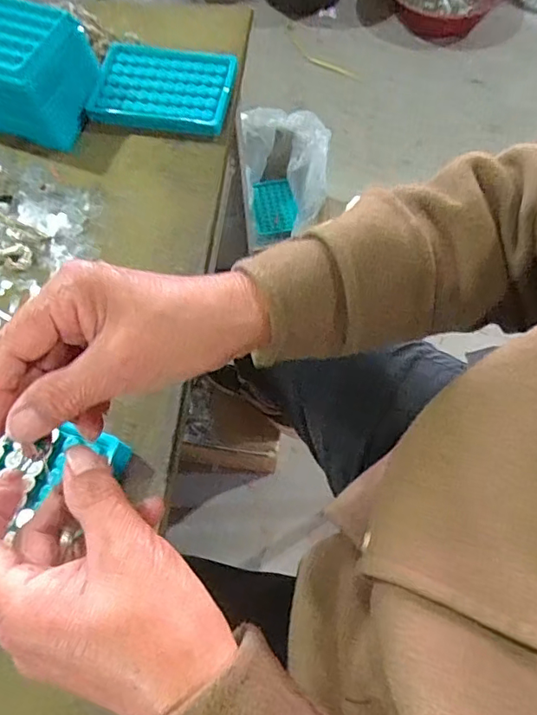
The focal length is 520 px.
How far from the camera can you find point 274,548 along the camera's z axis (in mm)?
1040

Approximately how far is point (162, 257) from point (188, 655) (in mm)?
331

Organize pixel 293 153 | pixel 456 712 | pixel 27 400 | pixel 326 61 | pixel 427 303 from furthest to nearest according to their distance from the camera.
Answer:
1. pixel 326 61
2. pixel 293 153
3. pixel 427 303
4. pixel 27 400
5. pixel 456 712

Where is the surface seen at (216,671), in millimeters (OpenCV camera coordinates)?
(-19, 117, 192)

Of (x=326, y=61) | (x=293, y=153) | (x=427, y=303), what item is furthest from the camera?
(x=326, y=61)

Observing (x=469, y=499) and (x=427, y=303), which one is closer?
(x=469, y=499)

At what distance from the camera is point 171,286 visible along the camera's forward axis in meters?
0.245

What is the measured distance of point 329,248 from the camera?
0.260m

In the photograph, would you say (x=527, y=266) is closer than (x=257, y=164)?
Yes

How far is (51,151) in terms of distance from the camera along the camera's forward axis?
0.487m

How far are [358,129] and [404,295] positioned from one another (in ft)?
4.151

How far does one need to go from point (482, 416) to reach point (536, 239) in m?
0.112

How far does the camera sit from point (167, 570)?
0.210m

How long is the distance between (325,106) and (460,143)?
0.393 metres

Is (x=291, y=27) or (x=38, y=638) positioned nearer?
(x=38, y=638)

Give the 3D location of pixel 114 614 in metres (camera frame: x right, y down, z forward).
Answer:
(-0.057, 0.096, 0.192)

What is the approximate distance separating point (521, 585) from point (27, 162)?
1.667 feet

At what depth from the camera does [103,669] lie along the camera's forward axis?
0.193 meters

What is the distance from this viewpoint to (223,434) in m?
0.920

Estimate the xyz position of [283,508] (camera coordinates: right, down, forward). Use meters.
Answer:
(0.031, 0.307, 1.046)

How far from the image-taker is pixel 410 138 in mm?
1384

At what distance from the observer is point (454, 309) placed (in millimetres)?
298

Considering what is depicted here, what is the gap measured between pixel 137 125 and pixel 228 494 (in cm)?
75.1
